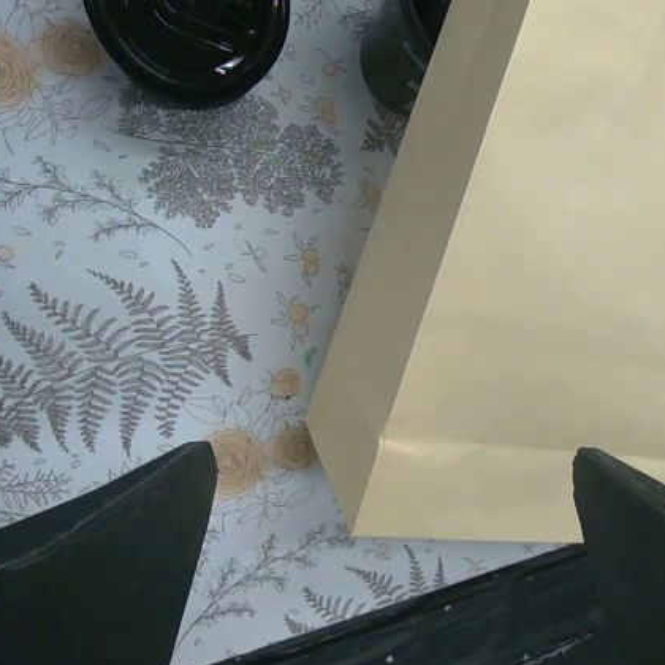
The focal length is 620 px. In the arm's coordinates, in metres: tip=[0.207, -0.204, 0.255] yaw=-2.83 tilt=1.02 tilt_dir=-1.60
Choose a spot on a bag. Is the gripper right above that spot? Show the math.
Bag: pixel (611, 173)
Spot straight below the gripper: (199, 434)
Gap right in the image ≈ 0.133 m
Gap up in the image ≈ 0.115 m
Image right, in the arm's axes = (cos(yaw), sin(yaw)) = (cos(-2.83), sin(-2.83)) = (-0.952, -0.307)
Image up, in the arm's axes = (-sin(yaw), cos(yaw)) = (0.307, -0.952)
Move = gap right * image right + gap up * image up = 0.133 * (-0.952, -0.307) + 0.115 * (0.307, -0.952) = (-0.091, -0.150) m
New position = tip + move = (0.207, -0.204) + (-0.091, -0.150) = (0.116, -0.354) m
Length of the move = sqrt((-0.091)^2 + (-0.150)^2) = 0.175 m
Lined up (within 0.02 m)? 0.175 >= 0.02, so no
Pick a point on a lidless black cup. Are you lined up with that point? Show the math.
Lidless black cup: pixel (401, 35)
Spot straight below the gripper: (199, 434)
Gap right in the image ≈ 0.079 m
Gap up in the image ≈ 0.209 m
Image right, in the arm's axes = (cos(yaw), sin(yaw)) = (cos(-2.83), sin(-2.83)) = (-0.952, -0.307)
Image up, in the arm's axes = (-sin(yaw), cos(yaw)) = (0.307, -0.952)
Move = gap right * image right + gap up * image up = 0.079 * (-0.952, -0.307) + 0.209 * (0.307, -0.952) = (-0.011, -0.223) m
New position = tip + move = (0.207, -0.204) + (-0.011, -0.223) = (0.196, -0.427) m
Length of the move = sqrt((-0.011)^2 + (-0.223)^2) = 0.223 m
Lined up (within 0.02 m)? 0.223 >= 0.02, so no
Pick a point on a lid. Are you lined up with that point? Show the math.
Lid: pixel (197, 54)
Spot straight below the gripper: (199, 434)
Gap right in the image ≈ -0.020 m
Gap up in the image ≈ 0.183 m
Image right, in the arm's axes = (cos(yaw), sin(yaw)) = (cos(-2.83), sin(-2.83)) = (-0.952, -0.307)
Image up, in the arm's axes = (-sin(yaw), cos(yaw)) = (0.307, -0.952)
Move = gap right * image right + gap up * image up = -0.020 * (-0.952, -0.307) + 0.183 * (0.307, -0.952) = (0.075, -0.168) m
New position = tip + move = (0.207, -0.204) + (0.075, -0.168) = (0.282, -0.372) m
Length of the move = sqrt(0.075^2 + (-0.168)^2) = 0.184 m
Lined up (within 0.02 m)? 0.184 >= 0.02, so no
